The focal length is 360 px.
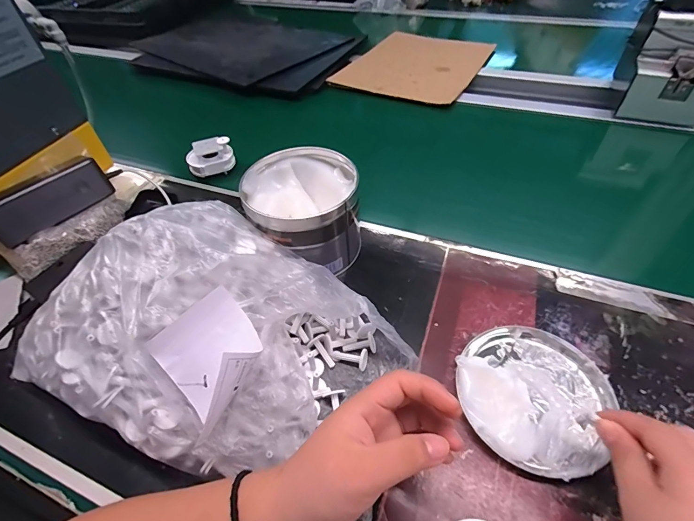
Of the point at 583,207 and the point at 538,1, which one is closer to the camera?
the point at 583,207

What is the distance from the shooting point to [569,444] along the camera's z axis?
0.968ft

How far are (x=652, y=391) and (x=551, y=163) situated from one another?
0.585 m

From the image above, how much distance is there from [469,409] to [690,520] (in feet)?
0.456

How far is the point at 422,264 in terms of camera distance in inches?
17.10

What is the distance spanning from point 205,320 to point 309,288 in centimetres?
8.8

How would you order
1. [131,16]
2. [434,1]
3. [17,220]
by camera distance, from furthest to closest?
[434,1] → [131,16] → [17,220]

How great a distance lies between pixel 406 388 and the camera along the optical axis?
22.1cm

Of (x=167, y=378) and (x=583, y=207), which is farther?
(x=583, y=207)

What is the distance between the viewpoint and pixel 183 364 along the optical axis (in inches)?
11.19

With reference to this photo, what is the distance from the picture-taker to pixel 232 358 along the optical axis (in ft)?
0.820

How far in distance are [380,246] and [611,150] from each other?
539 millimetres

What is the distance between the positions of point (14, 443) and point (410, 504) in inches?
13.71

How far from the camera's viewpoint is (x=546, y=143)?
76.1cm

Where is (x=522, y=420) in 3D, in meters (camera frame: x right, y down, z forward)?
(0.145, 0.132, 0.299)

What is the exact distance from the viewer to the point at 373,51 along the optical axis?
0.907 metres

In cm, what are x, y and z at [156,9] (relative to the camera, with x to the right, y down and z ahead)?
(-57.4, -75.7, 108.5)

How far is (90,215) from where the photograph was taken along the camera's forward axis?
1.421ft

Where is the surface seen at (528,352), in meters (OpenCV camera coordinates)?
(0.176, 0.089, 0.353)

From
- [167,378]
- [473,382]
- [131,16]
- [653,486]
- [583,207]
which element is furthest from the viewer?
[131,16]

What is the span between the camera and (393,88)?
0.766 m

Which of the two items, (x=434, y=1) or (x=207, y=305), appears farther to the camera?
(x=434, y=1)

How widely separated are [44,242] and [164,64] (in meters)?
0.654
